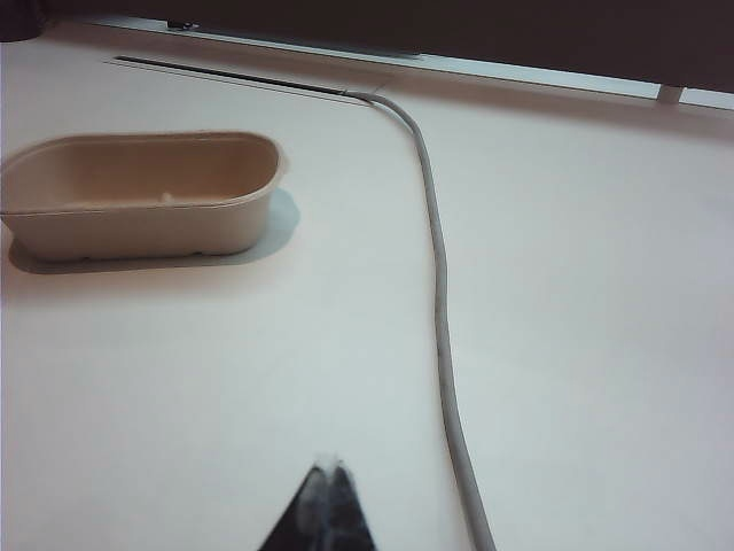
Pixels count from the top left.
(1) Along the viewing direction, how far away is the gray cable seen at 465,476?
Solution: It's about 23 cm away.
